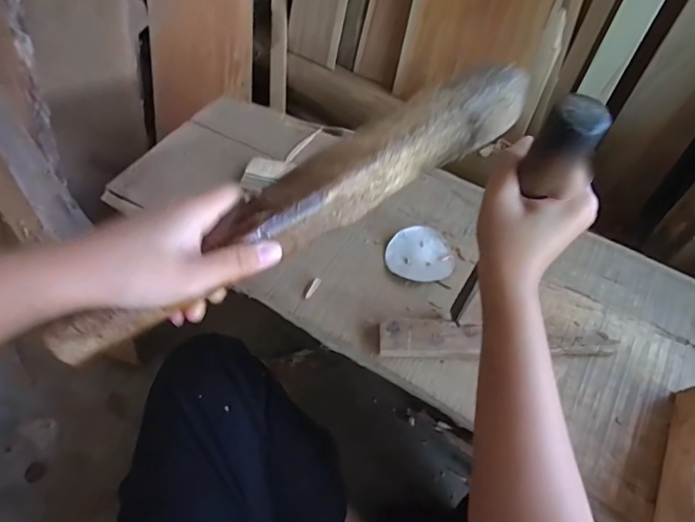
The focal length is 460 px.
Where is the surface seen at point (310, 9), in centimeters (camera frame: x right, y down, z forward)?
(-7.0, -47.7, 87.6)

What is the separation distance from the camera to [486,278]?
1.113 ft

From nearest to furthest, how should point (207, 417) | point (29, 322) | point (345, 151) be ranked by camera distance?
point (29, 322)
point (345, 151)
point (207, 417)

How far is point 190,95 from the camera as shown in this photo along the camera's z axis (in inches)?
35.53

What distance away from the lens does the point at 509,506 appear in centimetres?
29.6

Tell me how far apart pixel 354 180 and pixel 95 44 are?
2.128ft

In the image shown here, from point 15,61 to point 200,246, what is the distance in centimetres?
59.0

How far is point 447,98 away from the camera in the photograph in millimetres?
340

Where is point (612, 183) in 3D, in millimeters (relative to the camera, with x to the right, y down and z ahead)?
(452, -133, 786)

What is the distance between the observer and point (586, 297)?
21.94 inches

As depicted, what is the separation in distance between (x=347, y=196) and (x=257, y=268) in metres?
0.080

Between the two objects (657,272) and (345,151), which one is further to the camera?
(657,272)

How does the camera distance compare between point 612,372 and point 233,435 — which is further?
point 233,435

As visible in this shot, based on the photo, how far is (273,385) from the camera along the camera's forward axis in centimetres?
65.2

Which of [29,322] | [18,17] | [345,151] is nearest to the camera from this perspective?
[29,322]

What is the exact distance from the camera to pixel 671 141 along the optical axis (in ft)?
2.329

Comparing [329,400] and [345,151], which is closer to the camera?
[345,151]

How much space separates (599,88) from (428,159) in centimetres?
54.3

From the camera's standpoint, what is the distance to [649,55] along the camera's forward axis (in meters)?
0.684

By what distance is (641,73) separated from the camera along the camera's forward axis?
701 mm

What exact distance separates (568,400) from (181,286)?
42.2cm

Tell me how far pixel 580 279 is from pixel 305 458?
0.426 metres

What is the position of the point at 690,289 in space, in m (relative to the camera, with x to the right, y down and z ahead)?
(0.419, 0.035, 0.562)
